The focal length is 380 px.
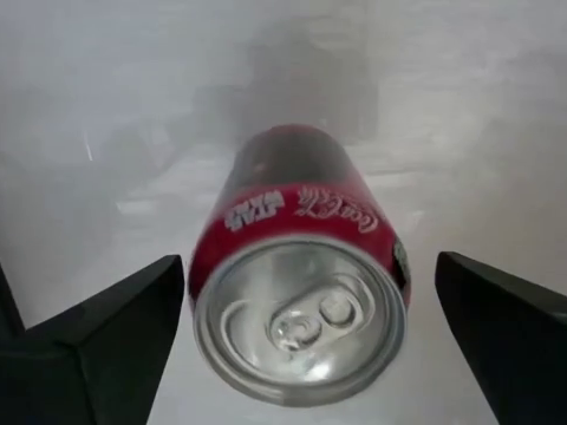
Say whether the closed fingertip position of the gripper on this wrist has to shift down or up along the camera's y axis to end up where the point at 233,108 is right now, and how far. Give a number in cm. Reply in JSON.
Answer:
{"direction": "up", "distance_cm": 7.3}

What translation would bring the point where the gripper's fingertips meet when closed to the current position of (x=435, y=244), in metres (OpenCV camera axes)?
(0.084, 0.001, 0.126)

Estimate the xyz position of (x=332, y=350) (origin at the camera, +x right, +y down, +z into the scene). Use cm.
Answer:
(1.3, 3.7, 10.2)

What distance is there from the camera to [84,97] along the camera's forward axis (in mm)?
190

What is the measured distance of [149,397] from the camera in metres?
0.086

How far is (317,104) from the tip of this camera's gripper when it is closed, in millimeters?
117

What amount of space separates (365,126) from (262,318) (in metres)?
0.138

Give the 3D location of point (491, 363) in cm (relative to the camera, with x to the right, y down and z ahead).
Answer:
(4.7, 3.4, 8.7)

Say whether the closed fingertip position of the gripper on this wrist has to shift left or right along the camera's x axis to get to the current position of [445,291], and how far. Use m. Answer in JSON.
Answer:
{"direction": "right", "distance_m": 0.037}

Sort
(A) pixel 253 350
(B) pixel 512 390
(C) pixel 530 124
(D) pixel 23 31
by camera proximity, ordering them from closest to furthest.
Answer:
(B) pixel 512 390 → (A) pixel 253 350 → (D) pixel 23 31 → (C) pixel 530 124

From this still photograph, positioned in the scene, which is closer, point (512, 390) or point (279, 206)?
point (512, 390)

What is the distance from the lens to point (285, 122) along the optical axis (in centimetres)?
20.2

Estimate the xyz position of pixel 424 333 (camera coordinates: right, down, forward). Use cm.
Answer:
(9.4, 8.1, 25.9)

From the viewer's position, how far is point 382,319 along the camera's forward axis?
0.100 metres

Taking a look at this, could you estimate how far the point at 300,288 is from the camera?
97 mm

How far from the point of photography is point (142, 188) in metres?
0.210

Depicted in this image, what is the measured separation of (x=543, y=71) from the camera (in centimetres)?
20.1

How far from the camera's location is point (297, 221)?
9.8 cm

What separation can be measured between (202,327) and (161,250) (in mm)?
134

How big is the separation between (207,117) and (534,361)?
0.170 meters

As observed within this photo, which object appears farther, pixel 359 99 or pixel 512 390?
pixel 359 99

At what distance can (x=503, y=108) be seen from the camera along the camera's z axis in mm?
207

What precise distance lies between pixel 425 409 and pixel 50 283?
0.895 ft

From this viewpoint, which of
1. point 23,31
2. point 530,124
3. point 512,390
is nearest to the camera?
point 512,390

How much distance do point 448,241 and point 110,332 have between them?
0.697ft

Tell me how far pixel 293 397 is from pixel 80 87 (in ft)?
0.574

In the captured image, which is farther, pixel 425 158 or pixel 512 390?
pixel 425 158
